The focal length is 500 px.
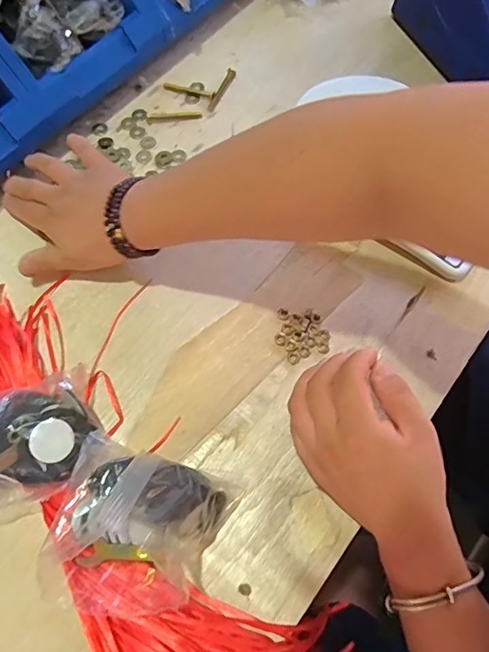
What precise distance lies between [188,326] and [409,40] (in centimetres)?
42.5

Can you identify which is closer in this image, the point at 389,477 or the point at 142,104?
the point at 389,477

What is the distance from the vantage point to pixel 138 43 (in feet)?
1.66

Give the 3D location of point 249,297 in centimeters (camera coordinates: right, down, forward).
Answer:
(0.4, -2.5, 43.1)

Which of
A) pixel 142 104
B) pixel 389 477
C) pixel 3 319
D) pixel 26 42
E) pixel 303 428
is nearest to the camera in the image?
pixel 389 477

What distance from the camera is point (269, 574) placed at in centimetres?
34.2

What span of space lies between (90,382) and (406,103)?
0.30m

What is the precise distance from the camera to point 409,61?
0.56 meters

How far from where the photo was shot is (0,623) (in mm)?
335

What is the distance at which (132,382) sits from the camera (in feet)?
1.32

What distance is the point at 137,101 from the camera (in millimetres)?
527

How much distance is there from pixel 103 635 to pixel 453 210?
0.33 m

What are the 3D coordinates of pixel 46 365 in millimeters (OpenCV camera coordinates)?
(-162, 33, 407)

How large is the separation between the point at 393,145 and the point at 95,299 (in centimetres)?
28.4

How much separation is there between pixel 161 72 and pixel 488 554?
24.98 inches

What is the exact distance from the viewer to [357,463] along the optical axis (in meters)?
0.31

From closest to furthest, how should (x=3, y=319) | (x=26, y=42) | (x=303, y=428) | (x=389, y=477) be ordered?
(x=389, y=477)
(x=303, y=428)
(x=3, y=319)
(x=26, y=42)

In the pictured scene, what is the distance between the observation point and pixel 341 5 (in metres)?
0.59

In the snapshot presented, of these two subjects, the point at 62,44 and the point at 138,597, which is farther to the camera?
the point at 62,44

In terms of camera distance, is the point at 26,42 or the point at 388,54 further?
the point at 388,54

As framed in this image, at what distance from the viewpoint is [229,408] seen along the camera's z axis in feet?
1.30

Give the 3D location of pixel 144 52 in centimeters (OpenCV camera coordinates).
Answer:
(-10.3, -28.4, 51.2)

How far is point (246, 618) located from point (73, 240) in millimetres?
312
